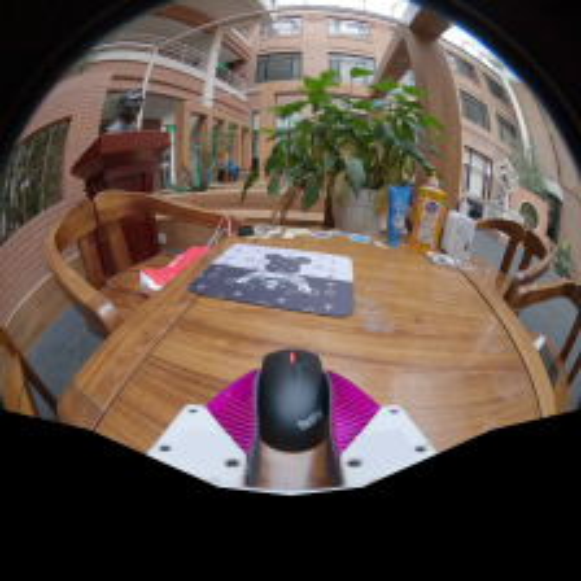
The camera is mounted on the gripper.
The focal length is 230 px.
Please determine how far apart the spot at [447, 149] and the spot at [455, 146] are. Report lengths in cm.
8.8
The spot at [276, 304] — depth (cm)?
30.6
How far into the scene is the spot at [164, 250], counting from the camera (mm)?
2029
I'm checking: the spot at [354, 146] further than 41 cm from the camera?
yes
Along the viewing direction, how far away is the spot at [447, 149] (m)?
1.103
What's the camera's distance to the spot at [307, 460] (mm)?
133
